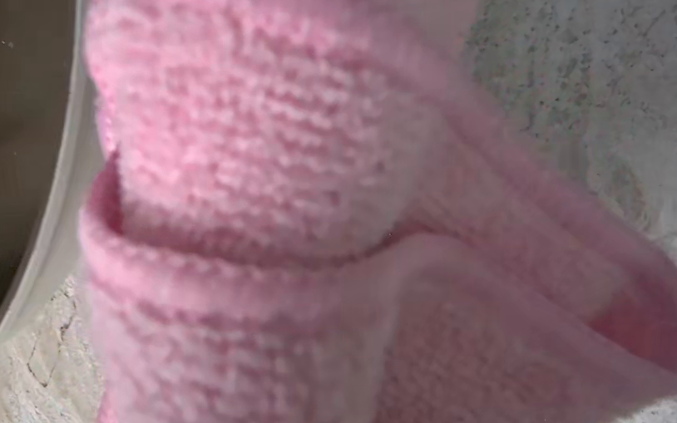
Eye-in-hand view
(1) I want the depth gap: how far behind the pink cloth at (261, 174) is pixel (648, 196)?
Solution: My estimate is 4.8 in.
(2) Work out which of pixel (300, 216) and pixel (584, 67) is closer to the camera.
Solution: Pixel (300, 216) is nearer the lens.
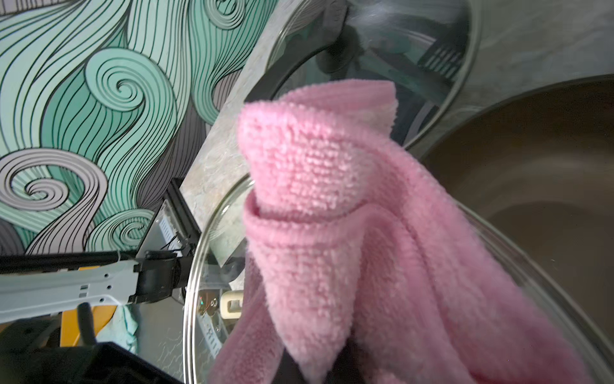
(3) Work out which of pixel (149, 277) and the pink cloth at (332, 199) is closer to the camera.
Solution: The pink cloth at (332, 199) is nearer the lens.
